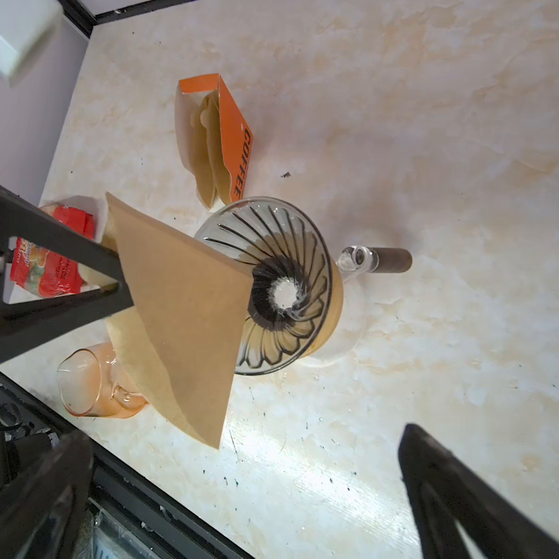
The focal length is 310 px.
to bring the tan paper coffee filter located at x=177, y=334 to the orange filter box located at x=214, y=136, closer to camera or farther from camera? Farther.
Seen in this image, does the tan paper coffee filter located at x=177, y=334 lie left or right of the gripper? Left.
left or right: gripper position relative to the orange filter box located at x=214, y=136 in the image? Right.
If the gripper has to avoid the orange filter box located at x=214, y=136, which way should it move vertically in the image, up or down? Down.
